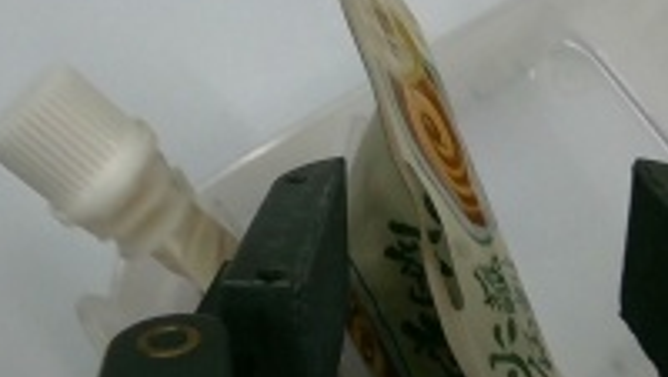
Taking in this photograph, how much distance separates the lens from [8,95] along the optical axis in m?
0.281

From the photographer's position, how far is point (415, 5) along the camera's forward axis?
0.309 metres

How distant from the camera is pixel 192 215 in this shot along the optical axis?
0.117 metres

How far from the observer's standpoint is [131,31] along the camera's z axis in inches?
11.55

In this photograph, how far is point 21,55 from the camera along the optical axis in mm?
286

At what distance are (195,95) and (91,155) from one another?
183 millimetres

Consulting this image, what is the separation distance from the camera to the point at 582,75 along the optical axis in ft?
1.005

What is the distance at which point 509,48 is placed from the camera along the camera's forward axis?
29.8 centimetres

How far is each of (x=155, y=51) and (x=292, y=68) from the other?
0.173 feet

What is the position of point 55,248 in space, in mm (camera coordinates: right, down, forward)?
(-95, 21, 265)

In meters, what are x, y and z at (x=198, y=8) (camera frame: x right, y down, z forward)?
(-0.053, -0.073, 0.299)

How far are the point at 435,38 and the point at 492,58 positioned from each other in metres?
0.026

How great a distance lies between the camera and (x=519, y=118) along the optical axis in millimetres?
297

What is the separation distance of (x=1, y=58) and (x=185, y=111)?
2.73 inches

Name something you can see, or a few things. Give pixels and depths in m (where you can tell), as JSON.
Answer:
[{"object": "spout cap", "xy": [78, 151], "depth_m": 0.107}, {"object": "sachet", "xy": [432, 125]}]
